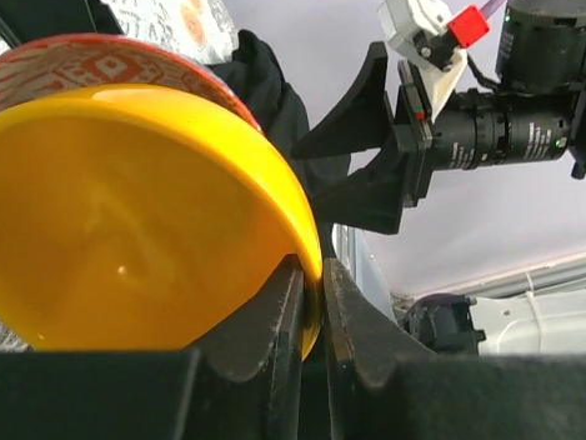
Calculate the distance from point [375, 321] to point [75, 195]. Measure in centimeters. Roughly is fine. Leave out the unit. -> 11
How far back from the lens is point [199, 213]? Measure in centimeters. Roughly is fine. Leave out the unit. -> 17
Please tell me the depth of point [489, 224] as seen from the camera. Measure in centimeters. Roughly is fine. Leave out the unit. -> 80
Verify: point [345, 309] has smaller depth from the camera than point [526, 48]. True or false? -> True
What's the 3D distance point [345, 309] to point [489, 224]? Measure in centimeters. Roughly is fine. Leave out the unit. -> 77
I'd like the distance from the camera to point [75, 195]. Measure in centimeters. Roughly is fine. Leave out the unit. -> 16
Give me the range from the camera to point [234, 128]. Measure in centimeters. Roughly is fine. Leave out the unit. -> 13
